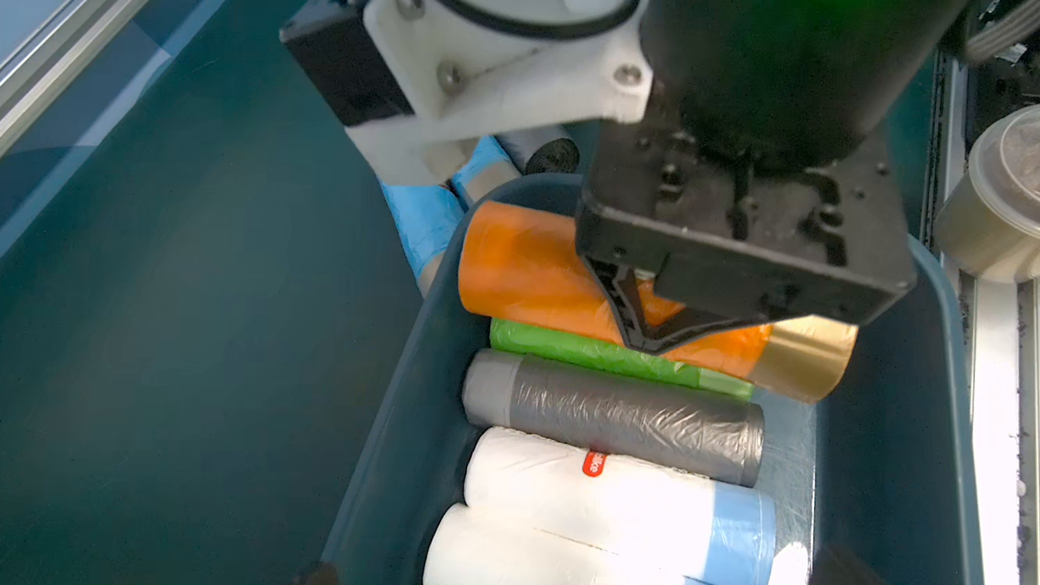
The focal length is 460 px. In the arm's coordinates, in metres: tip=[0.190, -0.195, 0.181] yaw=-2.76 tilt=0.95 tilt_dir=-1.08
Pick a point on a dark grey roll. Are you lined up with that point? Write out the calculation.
Dark grey roll: pixel (680, 427)
Where the gripper would land if lowered straight down: (607, 555)
Offset right in the picture ≈ 0.038 m
Offset up in the picture ≈ 0.052 m
Picture right, in the arm's axes = (cos(yaw), sin(yaw)) = (cos(-2.76), sin(-2.76)) = (-0.928, -0.372)
Picture up, in the arm's axes = (-sin(yaw), cos(yaw)) = (0.372, -0.928)
Move = offset right × picture right + offset up × picture up = 0.038 × (-0.928, -0.372) + 0.052 × (0.372, -0.928) = (-0.016, -0.062) m
New position = tip + move = (0.190, -0.195) + (-0.016, -0.062) = (0.174, -0.257) m
Length of the move = √((-0.016)² + (-0.062)²) = 0.064 m
Lined up (within 0.02 m)? 0.064 ≥ 0.02, so no
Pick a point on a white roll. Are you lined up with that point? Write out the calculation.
White roll: pixel (624, 505)
Where the gripper would land if lowered straight down: (607, 555)
Offset right in the picture ≈ 0.009 m
Offset up in the picture ≈ 0.019 m
Picture right, in the arm's axes = (cos(yaw), sin(yaw)) = (cos(-2.76), sin(-2.76)) = (-0.928, -0.372)
Picture up, in the arm's axes = (-sin(yaw), cos(yaw)) = (0.372, -0.928)
Move = offset right × picture right + offset up × picture up = 0.009 × (-0.928, -0.372) + 0.019 × (0.372, -0.928) = (-0.001, -0.021) m
New position = tip + move = (0.190, -0.195) + (-0.001, -0.021) = (0.189, -0.216) m
Length of the move = √((-0.001)² + (-0.021)²) = 0.021 m
Lined up (within 0.02 m)? 0.021 ≥ 0.02, so no
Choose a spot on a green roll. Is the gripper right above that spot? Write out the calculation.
Green roll: pixel (514, 338)
Where the gripper would land if lowered straight down: (607, 555)
Offset right in the picture ≈ -0.050 m
Offset up in the picture ≈ 0.102 m
Picture right, in the arm's axes = (cos(yaw), sin(yaw)) = (cos(-2.76), sin(-2.76)) = (-0.928, -0.372)
Picture up, in the arm's axes = (-sin(yaw), cos(yaw)) = (0.372, -0.928)
Move = offset right × picture right + offset up × picture up = -0.050 × (-0.928, -0.372) + 0.102 × (0.372, -0.928) = (0.084, -0.076) m
New position = tip + move = (0.190, -0.195) + (0.084, -0.076) = (0.274, -0.271) m
Length of the move = √(0.084² + (-0.076)²) = 0.113 m
Lined up (within 0.02 m)? 0.113 ≥ 0.02, so no
